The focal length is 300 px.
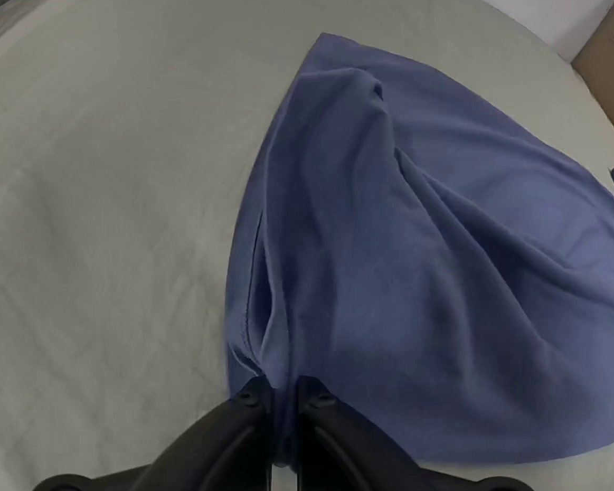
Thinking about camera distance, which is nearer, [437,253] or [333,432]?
[333,432]

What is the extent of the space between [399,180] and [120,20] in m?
0.29

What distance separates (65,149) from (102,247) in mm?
75

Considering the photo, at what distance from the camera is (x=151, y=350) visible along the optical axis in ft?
0.33

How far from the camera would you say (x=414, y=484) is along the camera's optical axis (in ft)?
0.16

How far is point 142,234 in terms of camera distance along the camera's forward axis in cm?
12.0

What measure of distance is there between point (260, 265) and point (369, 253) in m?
0.05

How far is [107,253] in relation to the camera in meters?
0.11

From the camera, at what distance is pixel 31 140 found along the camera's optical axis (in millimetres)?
126

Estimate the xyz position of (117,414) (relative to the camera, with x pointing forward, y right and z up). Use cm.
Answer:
(8.8, -7.1, -6.5)

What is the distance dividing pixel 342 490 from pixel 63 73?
0.965 ft

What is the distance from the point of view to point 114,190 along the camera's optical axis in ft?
0.41

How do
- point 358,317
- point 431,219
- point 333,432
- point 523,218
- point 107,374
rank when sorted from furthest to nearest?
point 523,218 > point 431,219 > point 358,317 > point 107,374 > point 333,432

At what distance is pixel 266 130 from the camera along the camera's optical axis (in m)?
0.16

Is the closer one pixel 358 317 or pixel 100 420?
pixel 100 420

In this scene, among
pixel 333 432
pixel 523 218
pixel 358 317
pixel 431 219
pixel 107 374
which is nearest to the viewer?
pixel 333 432

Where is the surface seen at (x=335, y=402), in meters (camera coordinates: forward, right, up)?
(0.086, 0.010, -0.049)

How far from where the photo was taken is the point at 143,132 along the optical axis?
0.14 m

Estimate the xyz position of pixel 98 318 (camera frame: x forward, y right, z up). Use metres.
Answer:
(0.100, -0.085, -0.030)

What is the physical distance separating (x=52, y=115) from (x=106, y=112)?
0.145 ft

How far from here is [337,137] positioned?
0.549ft

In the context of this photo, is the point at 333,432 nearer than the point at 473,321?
Yes

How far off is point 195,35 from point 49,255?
201 millimetres
